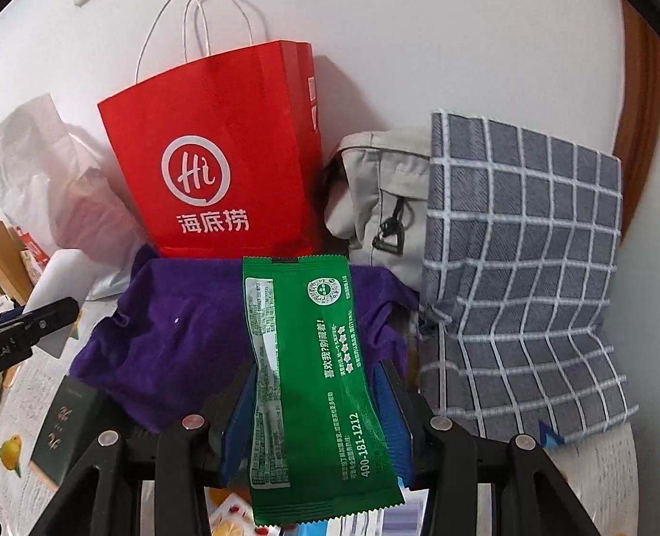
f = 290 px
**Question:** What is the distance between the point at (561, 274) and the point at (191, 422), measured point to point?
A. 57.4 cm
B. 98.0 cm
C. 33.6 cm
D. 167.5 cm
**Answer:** C. 33.6 cm

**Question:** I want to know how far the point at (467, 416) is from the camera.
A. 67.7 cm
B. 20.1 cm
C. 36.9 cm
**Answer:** B. 20.1 cm

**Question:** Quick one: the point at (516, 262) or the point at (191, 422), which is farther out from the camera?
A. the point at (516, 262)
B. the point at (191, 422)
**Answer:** A. the point at (516, 262)

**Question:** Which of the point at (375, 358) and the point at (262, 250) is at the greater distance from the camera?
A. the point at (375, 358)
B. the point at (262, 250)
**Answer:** B. the point at (262, 250)

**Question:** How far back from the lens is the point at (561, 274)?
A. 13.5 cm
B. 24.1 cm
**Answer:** B. 24.1 cm

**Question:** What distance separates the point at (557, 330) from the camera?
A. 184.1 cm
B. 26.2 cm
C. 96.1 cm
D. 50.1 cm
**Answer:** B. 26.2 cm

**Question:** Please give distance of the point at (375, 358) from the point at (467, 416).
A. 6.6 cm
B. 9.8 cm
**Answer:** B. 9.8 cm

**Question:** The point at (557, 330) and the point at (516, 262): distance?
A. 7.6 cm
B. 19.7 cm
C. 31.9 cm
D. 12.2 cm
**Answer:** D. 12.2 cm

